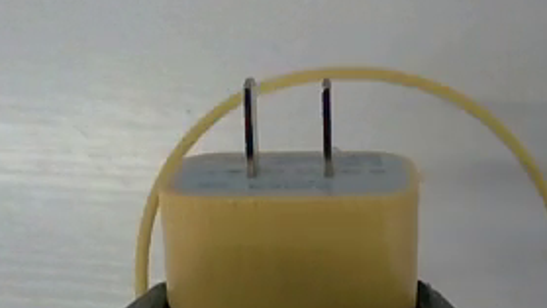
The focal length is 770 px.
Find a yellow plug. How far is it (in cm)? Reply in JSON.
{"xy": [289, 246], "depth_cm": 12.3}
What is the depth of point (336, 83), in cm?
26.9
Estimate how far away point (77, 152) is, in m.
0.275
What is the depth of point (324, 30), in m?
0.268
